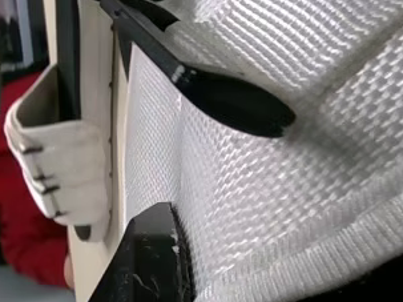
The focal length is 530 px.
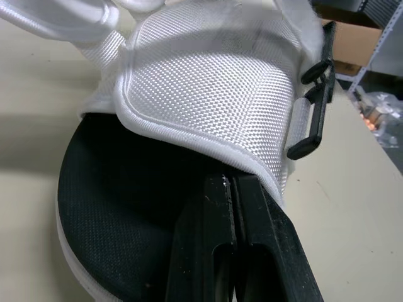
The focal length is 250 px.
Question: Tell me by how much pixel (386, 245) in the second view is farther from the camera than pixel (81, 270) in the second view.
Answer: 1.2 inches

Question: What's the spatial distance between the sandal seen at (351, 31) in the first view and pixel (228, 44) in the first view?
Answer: 0.7 inches

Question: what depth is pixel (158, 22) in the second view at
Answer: 3.9 inches

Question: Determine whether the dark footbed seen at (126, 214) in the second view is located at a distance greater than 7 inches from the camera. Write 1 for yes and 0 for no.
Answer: 0

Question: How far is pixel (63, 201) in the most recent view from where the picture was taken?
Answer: 3.6 inches

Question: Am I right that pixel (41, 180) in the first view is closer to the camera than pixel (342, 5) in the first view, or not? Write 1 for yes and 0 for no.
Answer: 0

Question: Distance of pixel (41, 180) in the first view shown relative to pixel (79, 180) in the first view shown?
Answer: 1.2 inches

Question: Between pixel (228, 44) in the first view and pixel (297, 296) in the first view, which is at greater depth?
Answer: pixel (228, 44) in the first view

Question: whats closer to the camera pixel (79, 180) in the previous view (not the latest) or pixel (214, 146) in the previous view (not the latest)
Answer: pixel (214, 146) in the previous view (not the latest)

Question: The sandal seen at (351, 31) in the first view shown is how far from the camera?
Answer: 2.6 inches

